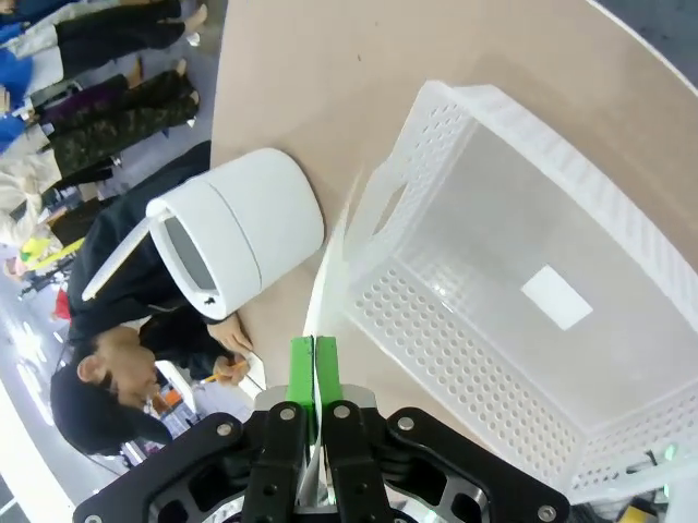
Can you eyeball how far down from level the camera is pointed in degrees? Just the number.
36
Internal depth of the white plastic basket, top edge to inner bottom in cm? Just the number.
7.3
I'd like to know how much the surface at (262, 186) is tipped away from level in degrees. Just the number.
89
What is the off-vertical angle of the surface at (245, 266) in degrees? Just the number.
1
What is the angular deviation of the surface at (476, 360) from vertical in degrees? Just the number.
6
